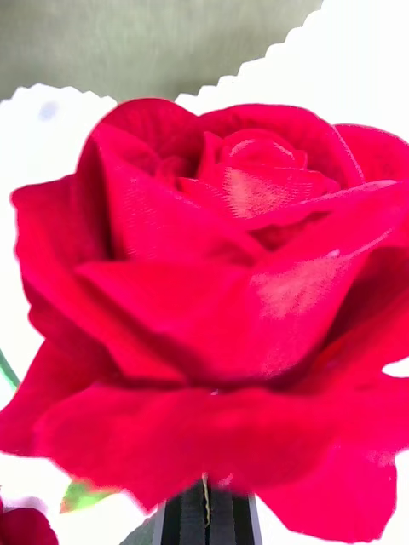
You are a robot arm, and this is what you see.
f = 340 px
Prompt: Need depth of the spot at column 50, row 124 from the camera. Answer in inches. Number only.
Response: 4

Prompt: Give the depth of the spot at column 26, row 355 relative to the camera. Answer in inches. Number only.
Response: 5

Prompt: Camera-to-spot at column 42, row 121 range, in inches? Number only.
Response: 4

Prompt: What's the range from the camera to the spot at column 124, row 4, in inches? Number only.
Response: 4

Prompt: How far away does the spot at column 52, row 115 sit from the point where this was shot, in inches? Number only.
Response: 4

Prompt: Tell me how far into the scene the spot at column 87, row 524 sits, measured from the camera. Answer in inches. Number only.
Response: 5

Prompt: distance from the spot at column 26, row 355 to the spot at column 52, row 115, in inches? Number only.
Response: 3

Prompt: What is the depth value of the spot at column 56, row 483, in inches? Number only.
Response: 5

